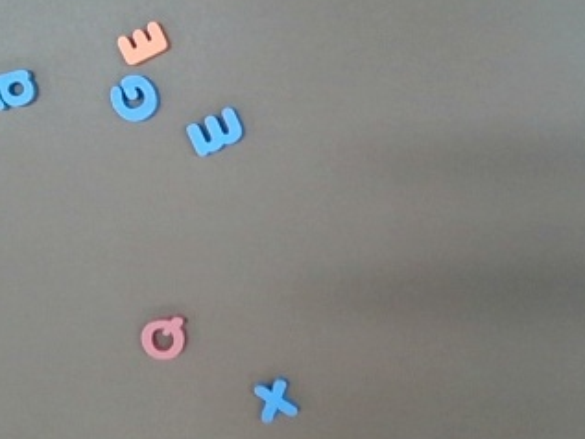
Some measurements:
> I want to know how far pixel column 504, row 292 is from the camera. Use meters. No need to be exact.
0.54 meters
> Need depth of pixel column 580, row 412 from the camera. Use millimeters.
562 millimeters
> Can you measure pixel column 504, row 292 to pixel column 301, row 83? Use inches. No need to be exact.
9 inches
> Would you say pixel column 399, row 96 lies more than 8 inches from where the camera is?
yes
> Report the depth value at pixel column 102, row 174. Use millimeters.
527 millimeters
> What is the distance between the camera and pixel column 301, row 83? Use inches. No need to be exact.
20 inches
